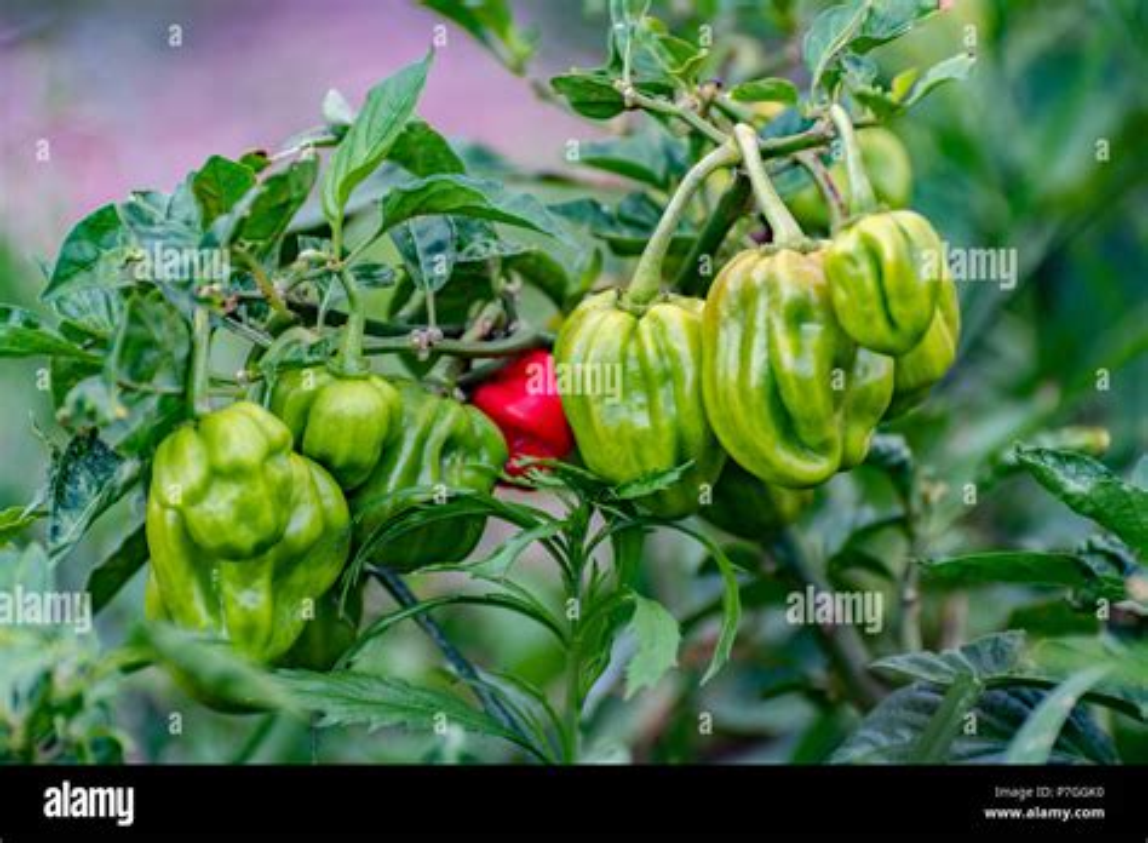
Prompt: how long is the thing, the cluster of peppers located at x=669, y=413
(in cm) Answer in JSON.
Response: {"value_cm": 18.8}

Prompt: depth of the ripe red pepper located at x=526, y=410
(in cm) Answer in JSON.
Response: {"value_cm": 73.3}

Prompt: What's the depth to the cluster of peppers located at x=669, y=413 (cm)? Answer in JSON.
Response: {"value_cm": 70.1}

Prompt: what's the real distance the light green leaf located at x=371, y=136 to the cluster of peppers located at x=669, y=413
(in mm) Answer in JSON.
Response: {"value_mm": 91}

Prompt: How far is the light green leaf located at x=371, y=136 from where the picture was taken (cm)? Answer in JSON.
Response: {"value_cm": 69.6}

